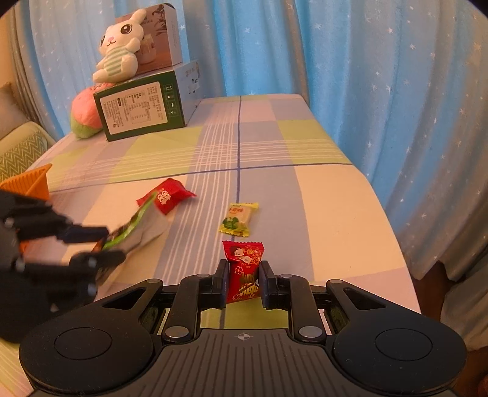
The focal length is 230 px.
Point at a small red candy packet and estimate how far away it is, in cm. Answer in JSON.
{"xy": [171, 192], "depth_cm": 25.6}
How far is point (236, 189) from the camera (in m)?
0.282
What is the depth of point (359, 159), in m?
0.701
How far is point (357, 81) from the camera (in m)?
0.548
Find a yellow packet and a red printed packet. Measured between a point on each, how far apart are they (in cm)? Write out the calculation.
Yellow packet: at (234, 223), depth ≈ 22.9 cm
Red printed packet: at (244, 255), depth ≈ 14.6 cm
Difference in the image plane ≈ 1.9 cm
Depth difference = 22.9 - 14.6 = 8.3 cm
Straight-line distance = √(difference in the image plane² + depth difference²) = √(1.9² + 8.3²) = 8.5 cm
